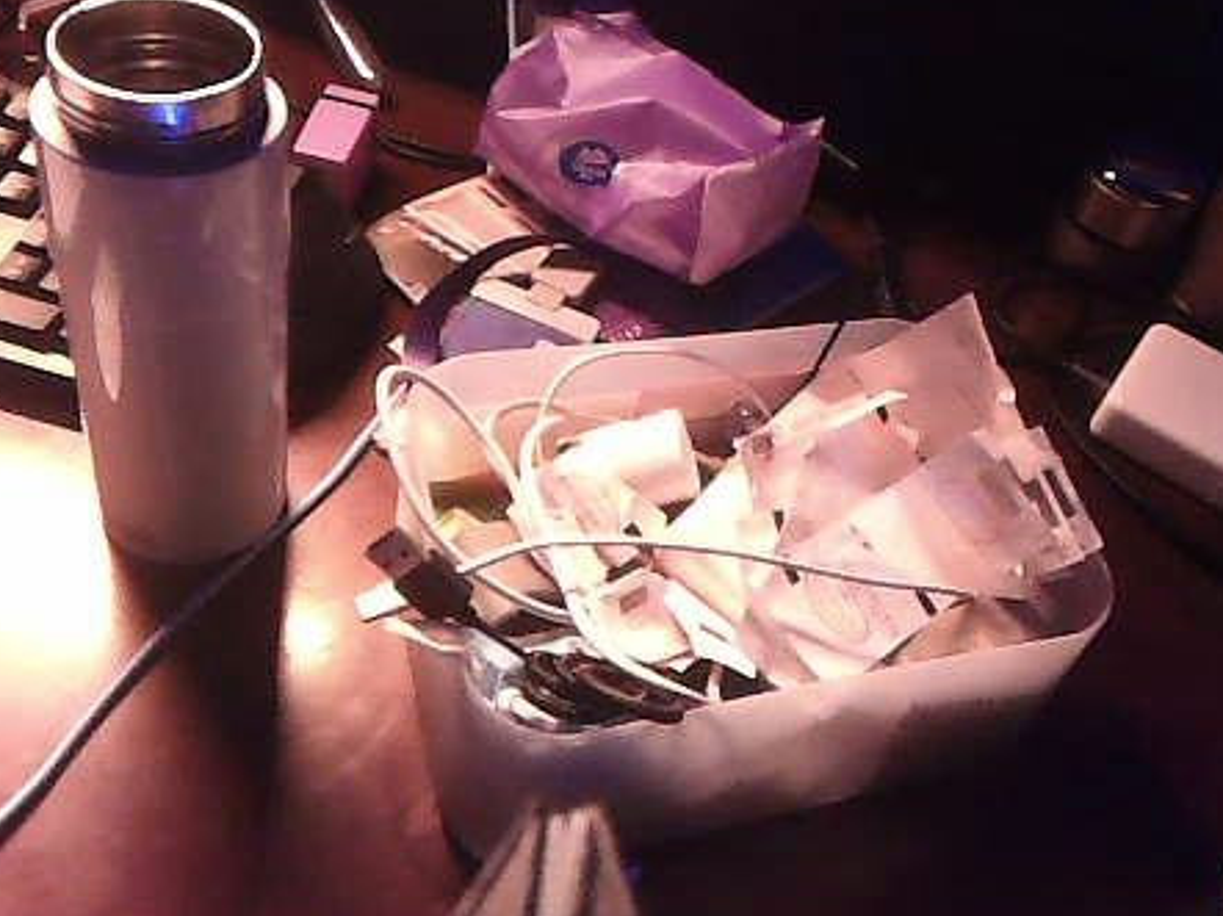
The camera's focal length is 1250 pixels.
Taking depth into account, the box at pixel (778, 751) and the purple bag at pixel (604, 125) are 11.7 inches apart.
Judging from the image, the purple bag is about 6.0 inches long.
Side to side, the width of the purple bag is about 3.7 inches.
